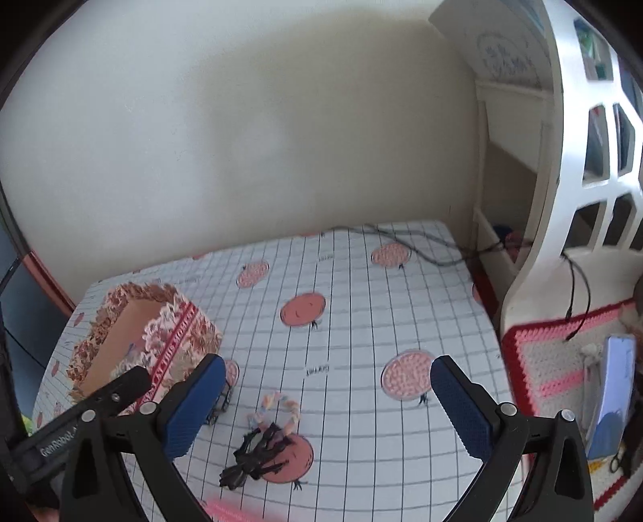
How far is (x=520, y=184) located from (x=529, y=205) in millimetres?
67

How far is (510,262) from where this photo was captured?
0.322 m

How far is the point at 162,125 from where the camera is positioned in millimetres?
370

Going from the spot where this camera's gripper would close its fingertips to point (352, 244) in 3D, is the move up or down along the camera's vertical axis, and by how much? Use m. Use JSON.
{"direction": "up", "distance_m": 0.110}

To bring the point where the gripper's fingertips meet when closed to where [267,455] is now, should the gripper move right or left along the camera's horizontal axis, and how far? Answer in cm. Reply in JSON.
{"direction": "left", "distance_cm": 6.4}

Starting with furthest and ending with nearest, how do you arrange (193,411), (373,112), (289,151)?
(289,151) → (373,112) → (193,411)

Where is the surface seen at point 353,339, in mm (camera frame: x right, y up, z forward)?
(37, -73, 319)

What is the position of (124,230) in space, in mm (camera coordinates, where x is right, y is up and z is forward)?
(-644, 171, 585)

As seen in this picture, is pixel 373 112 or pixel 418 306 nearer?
pixel 418 306

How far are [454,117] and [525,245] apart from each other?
0.886ft

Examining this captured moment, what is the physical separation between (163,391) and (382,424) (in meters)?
0.268

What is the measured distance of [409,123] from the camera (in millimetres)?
363

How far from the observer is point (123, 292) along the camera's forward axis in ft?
1.214

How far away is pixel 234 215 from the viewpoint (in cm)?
53.9

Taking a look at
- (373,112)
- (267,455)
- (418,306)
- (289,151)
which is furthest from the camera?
(289,151)

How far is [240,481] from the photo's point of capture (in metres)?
0.194

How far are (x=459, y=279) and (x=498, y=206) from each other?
0.810ft

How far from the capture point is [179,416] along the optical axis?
63 mm

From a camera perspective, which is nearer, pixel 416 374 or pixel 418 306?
pixel 416 374

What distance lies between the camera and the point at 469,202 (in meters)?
0.455

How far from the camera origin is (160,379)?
9.53 inches

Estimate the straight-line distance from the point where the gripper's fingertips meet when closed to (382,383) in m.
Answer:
0.174

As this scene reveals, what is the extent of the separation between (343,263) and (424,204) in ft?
0.756

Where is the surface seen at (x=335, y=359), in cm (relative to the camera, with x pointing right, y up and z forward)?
(1.2, -9.6, 30.6)

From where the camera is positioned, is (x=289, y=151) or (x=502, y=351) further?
(x=289, y=151)

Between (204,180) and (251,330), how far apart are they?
0.360 metres

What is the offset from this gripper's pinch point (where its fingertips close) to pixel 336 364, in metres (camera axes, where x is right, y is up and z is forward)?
(0.013, -0.064, 0.171)
